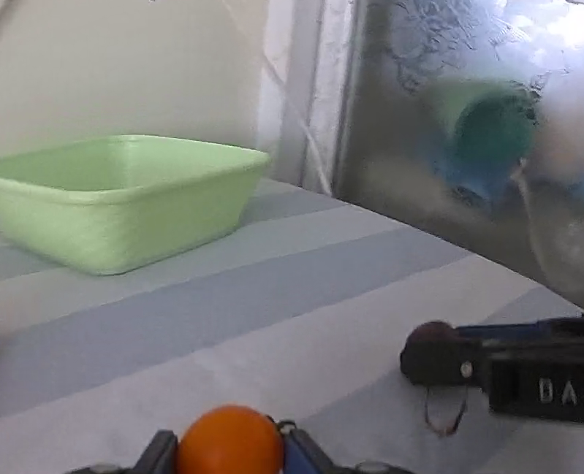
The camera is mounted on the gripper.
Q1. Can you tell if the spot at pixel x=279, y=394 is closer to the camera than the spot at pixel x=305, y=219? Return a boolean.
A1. True

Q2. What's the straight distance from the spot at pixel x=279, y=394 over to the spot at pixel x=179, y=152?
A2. Approx. 0.272 metres.

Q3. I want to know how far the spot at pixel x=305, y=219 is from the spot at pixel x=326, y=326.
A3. Approx. 0.168 metres.

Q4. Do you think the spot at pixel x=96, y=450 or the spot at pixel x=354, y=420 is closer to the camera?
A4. The spot at pixel x=96, y=450.

